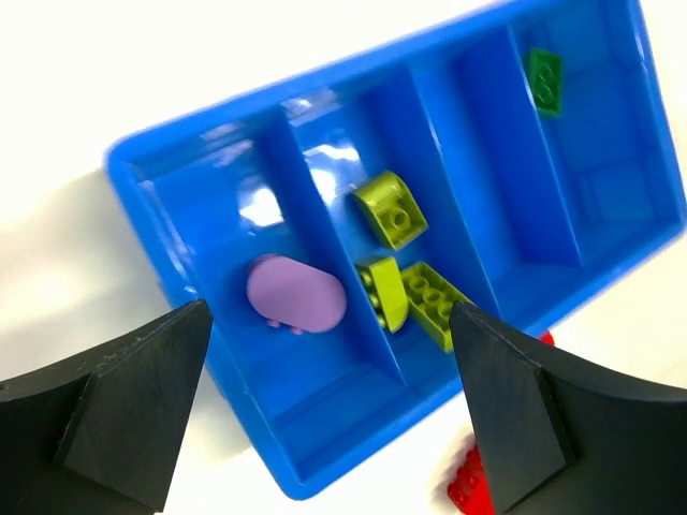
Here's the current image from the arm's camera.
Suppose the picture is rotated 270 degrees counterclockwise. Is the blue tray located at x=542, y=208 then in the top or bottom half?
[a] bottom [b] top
a
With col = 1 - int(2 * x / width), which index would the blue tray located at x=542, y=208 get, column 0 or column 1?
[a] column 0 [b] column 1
a
